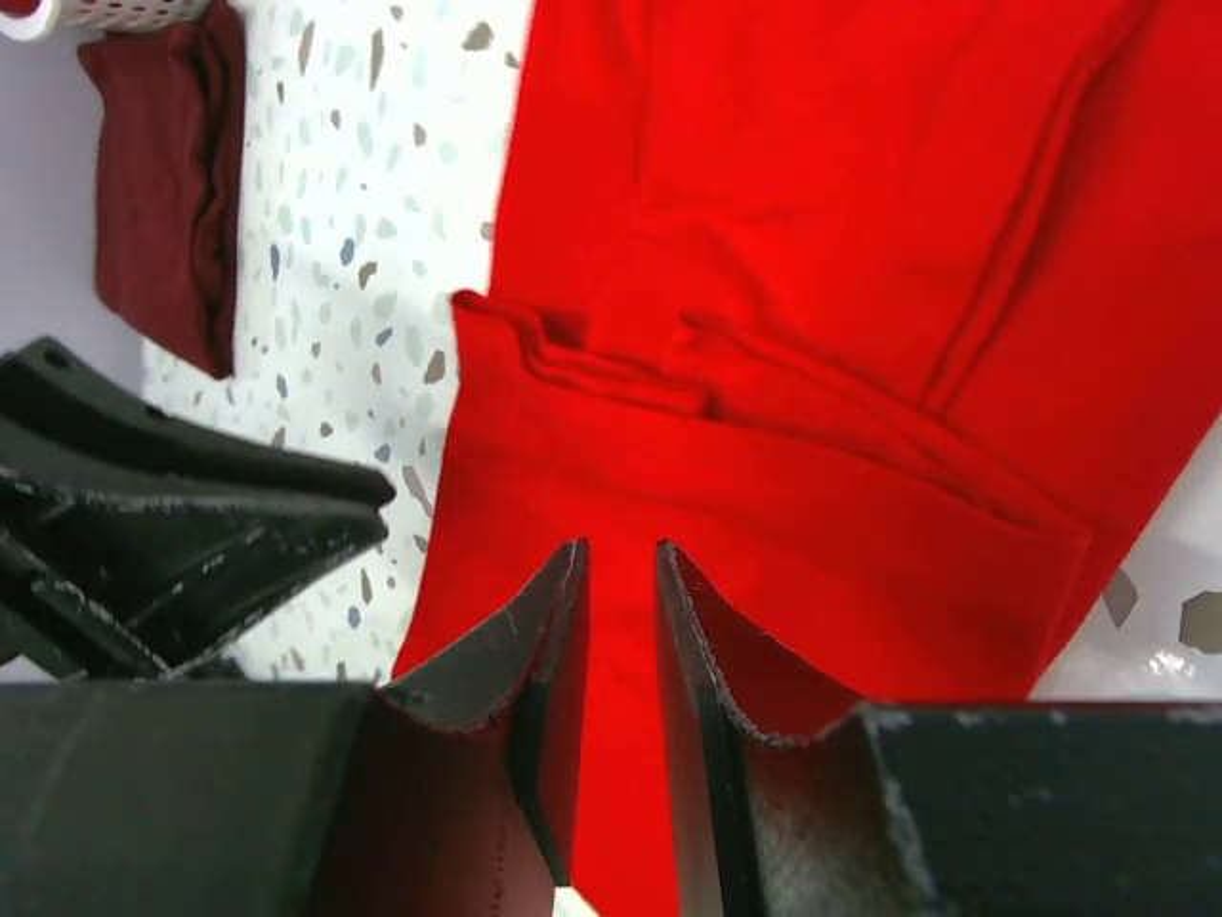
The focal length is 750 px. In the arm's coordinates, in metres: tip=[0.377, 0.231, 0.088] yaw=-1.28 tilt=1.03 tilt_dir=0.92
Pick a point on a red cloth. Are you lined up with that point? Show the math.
Red cloth: at (850, 316)
Where the gripper would land, going straight down: (795, 520)
Gap right in the picture: about 0.011 m
Gap up in the picture: about 0.052 m
Picture right, in the arm's axes = (cos(yaw), sin(yaw)) = (cos(-1.28), sin(-1.28)) = (0.287, -0.958)
Picture up, in the arm's axes = (-sin(yaw), cos(yaw)) = (0.958, 0.287)
Move = gap right * picture right + gap up * picture up = 0.011 * (0.287, -0.958) + 0.052 * (0.958, 0.287) = (0.053, 0.004) m
New position = tip + move = (0.377, 0.231) + (0.053, 0.004) = (0.430, 0.235) m
Length of the move = sqrt(0.053^2 + 0.004^2) = 0.053 m
Lined up (within 0.02 m)? 0.053 >= 0.02, so no
